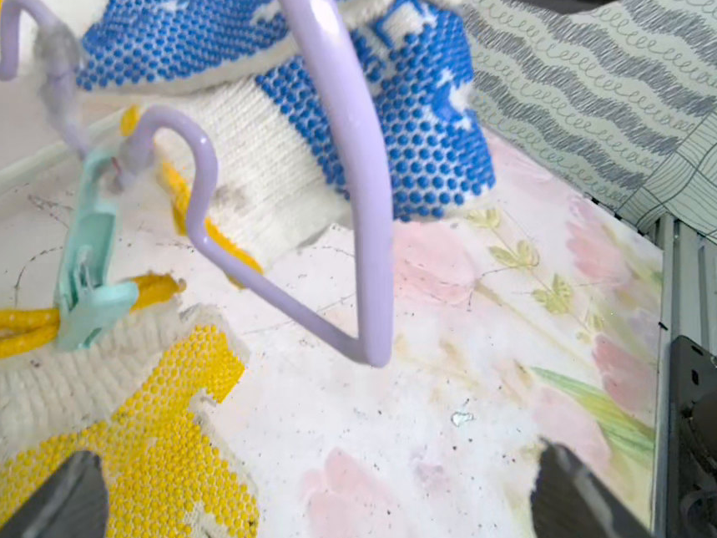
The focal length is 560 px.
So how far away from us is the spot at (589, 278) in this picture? The distance between the lens and the spot at (589, 278) is 55.6 cm.
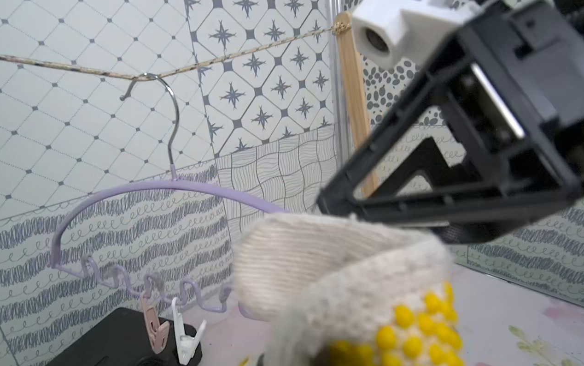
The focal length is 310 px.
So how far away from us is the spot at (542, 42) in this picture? The distance between the lens and the spot at (542, 42) is 10.7 cm.
